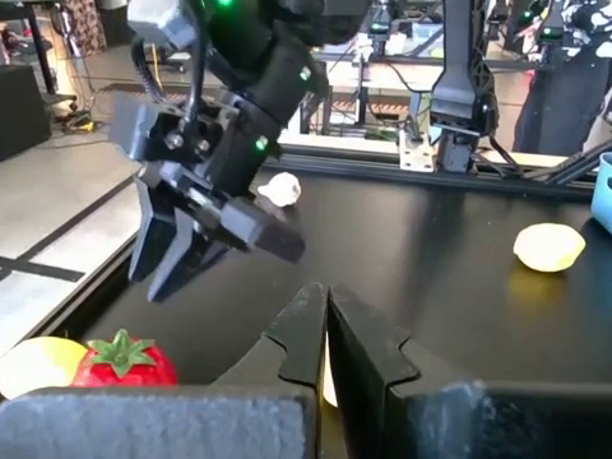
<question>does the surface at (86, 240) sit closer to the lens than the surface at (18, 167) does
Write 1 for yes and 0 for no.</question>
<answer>1</answer>
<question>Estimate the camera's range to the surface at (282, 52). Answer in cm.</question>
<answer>28.5 cm</answer>
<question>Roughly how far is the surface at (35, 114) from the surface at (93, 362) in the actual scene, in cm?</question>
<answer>361.0 cm</answer>
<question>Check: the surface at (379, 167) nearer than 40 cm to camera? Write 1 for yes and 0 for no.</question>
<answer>0</answer>
